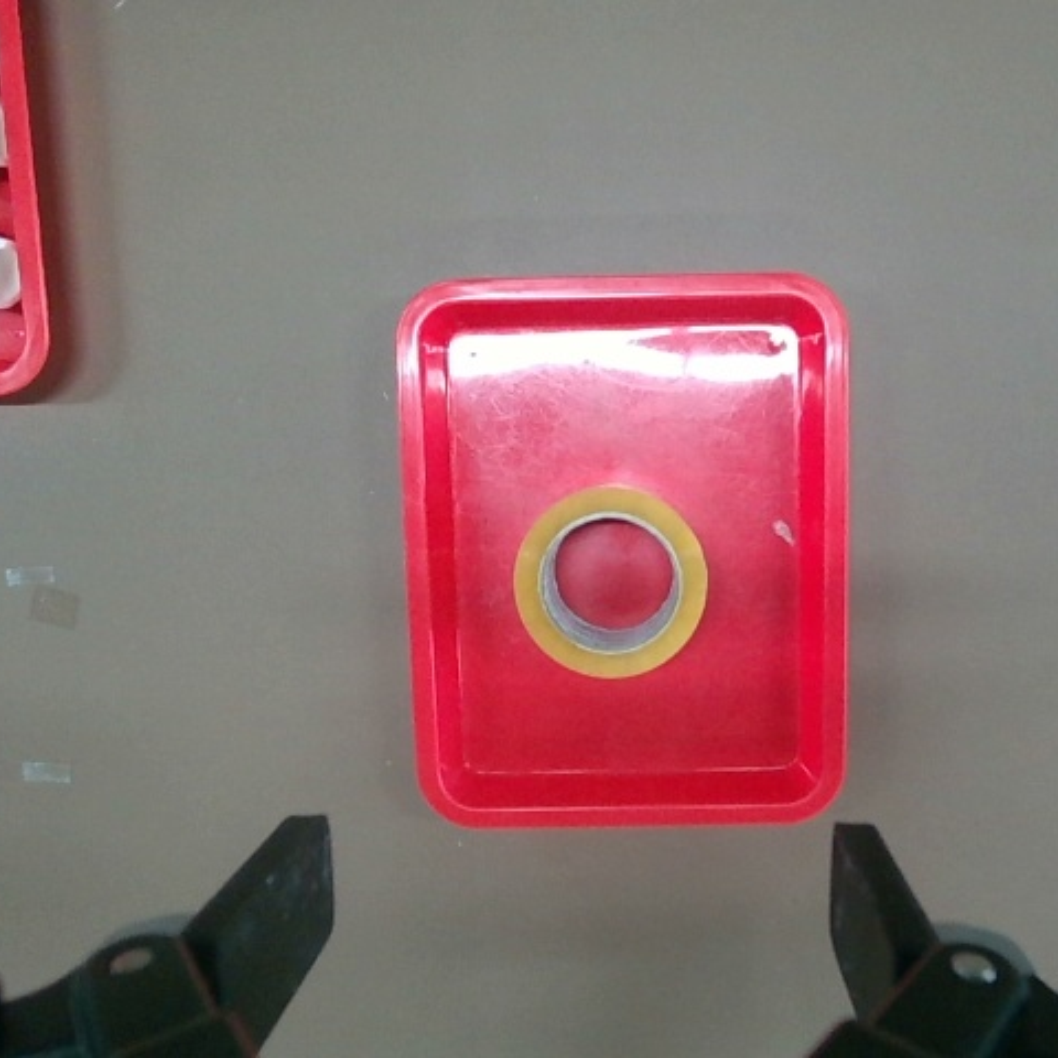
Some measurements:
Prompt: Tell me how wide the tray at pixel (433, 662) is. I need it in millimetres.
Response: 264

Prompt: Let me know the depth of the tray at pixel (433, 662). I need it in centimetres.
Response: 52.1

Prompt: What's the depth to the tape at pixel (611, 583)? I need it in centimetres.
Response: 54.3

